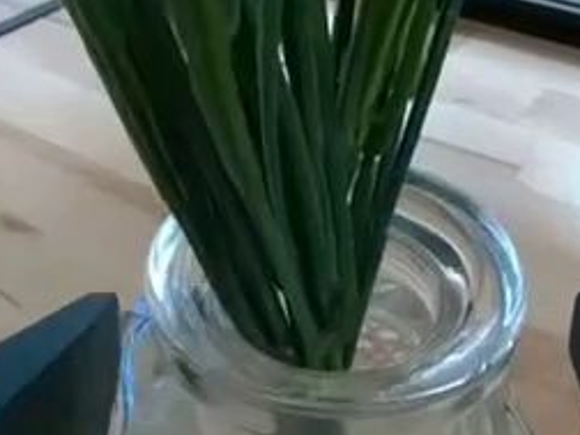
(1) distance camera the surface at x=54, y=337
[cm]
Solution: 8.9 centimetres
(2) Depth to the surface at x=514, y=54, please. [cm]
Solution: 40.4 centimetres
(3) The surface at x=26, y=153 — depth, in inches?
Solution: 13.0 inches
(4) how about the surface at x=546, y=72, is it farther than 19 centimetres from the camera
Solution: yes
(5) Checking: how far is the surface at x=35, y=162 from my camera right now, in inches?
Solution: 12.8 inches
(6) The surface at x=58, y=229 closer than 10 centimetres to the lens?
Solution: no
